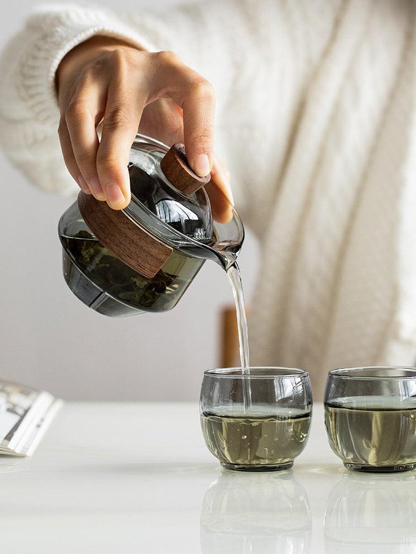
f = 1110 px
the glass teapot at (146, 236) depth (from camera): 638 millimeters.
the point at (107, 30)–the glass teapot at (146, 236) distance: 325 millimeters.
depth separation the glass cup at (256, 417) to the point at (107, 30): 259 millimeters.
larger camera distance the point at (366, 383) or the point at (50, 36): The point at (50, 36).
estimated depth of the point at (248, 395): 652 millimeters.
